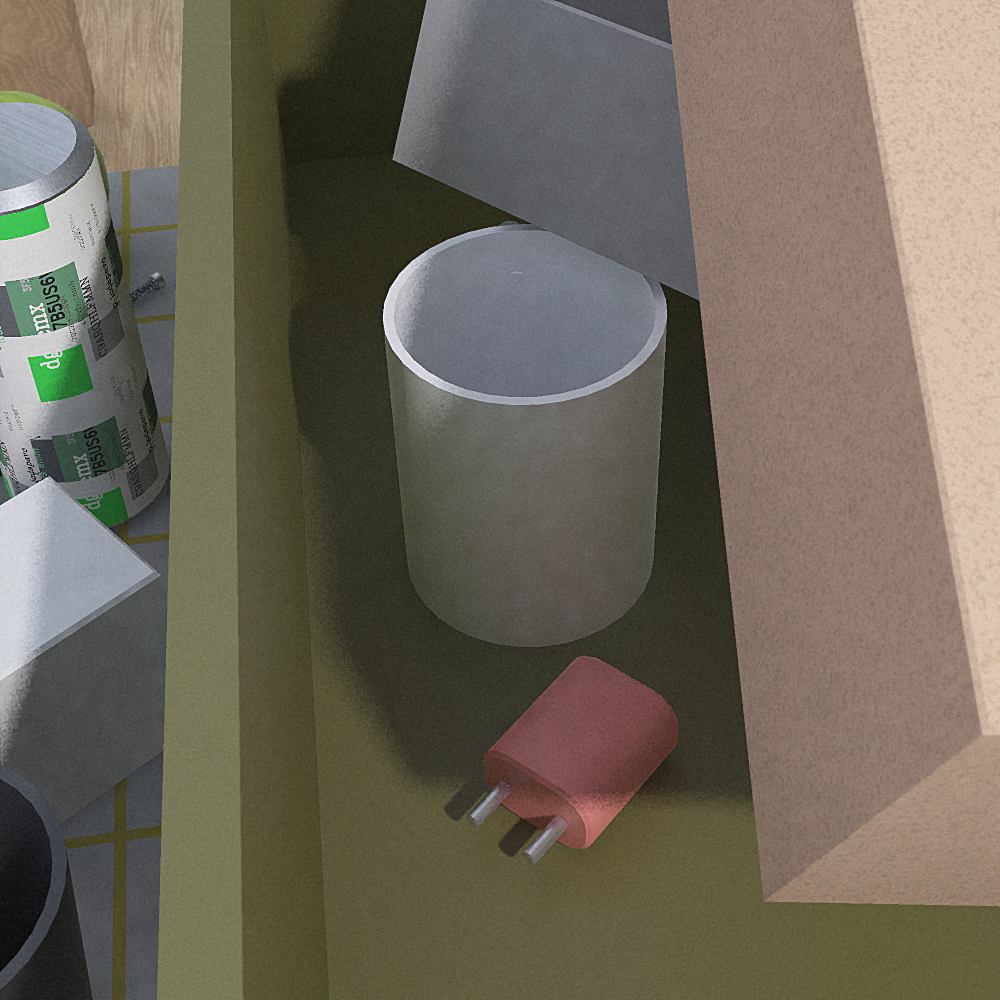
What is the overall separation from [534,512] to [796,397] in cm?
18.1

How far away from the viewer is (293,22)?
64.2cm

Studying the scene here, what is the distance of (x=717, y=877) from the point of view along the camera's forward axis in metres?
0.447

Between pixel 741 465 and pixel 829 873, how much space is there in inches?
3.11

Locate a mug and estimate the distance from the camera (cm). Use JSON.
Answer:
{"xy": [526, 473], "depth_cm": 45.2}

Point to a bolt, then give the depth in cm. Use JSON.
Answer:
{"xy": [148, 287], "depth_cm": 63.0}

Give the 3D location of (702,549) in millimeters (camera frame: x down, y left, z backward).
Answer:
(16, -64, -530)

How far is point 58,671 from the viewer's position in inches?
17.06

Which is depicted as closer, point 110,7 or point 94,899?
point 94,899

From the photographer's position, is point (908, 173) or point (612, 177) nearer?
point (908, 173)

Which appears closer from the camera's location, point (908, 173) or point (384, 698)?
point (908, 173)

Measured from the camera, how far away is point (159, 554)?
539 millimetres

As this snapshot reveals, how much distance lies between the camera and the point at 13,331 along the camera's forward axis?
1.576 feet

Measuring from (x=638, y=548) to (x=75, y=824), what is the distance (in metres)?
0.180

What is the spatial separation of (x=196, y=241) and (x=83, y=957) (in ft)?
0.535

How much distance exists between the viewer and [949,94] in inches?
10.51

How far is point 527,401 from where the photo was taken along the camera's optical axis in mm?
435

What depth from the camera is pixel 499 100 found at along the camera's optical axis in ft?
1.558

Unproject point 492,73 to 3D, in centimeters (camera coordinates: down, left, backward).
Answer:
(-12.1, 0.2, -47.4)
